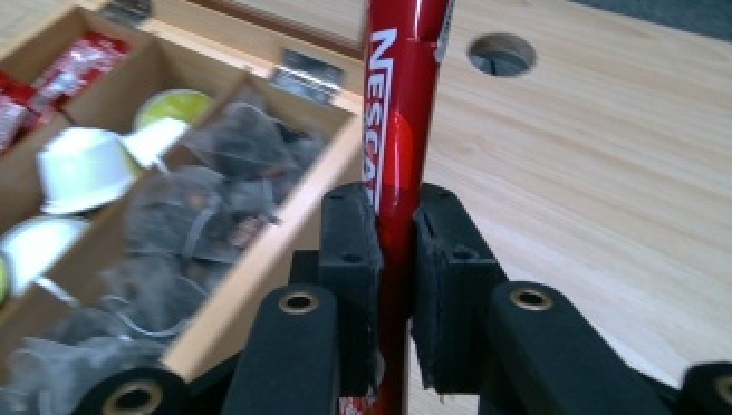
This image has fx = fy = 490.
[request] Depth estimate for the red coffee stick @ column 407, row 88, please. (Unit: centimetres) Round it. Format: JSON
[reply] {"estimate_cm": 8}
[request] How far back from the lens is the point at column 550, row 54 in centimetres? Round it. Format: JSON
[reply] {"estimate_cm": 36}
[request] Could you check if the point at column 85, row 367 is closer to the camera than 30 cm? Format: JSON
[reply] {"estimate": true}
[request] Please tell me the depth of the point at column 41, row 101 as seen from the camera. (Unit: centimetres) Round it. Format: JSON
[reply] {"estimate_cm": 25}
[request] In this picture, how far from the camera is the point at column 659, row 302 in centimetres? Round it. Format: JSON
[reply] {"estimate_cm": 26}
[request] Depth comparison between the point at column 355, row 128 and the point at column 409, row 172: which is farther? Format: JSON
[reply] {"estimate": "point at column 355, row 128"}
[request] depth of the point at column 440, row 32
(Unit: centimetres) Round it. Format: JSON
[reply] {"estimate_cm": 8}
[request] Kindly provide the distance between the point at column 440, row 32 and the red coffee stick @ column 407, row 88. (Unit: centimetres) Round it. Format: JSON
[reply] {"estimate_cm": 1}
